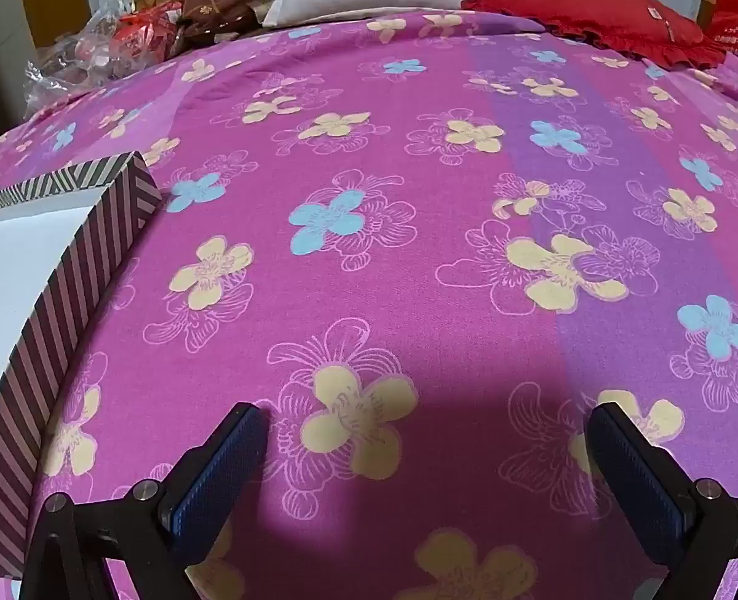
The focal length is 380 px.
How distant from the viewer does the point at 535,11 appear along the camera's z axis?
36.9cm

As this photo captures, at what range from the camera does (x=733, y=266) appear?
126 millimetres

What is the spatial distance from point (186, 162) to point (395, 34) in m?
0.233

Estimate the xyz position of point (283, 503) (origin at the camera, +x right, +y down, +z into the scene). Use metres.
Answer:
(-0.028, 0.061, 0.102)

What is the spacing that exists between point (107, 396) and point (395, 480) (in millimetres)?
124

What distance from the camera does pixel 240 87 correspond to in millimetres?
280

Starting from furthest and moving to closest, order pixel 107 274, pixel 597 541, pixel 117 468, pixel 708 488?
pixel 107 274 > pixel 117 468 > pixel 597 541 > pixel 708 488

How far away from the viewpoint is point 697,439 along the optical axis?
89 mm

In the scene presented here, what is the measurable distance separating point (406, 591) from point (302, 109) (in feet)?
0.909

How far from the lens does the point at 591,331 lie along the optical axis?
12.1 centimetres

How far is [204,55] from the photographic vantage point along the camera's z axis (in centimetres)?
41.2

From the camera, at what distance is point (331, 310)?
0.141 metres

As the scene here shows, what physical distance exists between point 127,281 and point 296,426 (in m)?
0.123

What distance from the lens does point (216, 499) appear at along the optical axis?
79 mm

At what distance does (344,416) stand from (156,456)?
7.3cm

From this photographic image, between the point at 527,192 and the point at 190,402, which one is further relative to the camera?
the point at 527,192

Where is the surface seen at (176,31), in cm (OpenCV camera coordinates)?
(-43.0, -55.2, 57.4)

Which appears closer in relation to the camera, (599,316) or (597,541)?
(597,541)

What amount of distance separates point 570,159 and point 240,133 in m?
0.215

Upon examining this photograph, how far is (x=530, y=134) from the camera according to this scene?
20.0cm

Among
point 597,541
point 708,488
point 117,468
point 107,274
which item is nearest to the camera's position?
point 708,488

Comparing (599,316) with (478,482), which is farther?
(599,316)

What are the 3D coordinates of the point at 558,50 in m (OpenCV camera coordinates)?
(0.193, -0.272, 0.306)
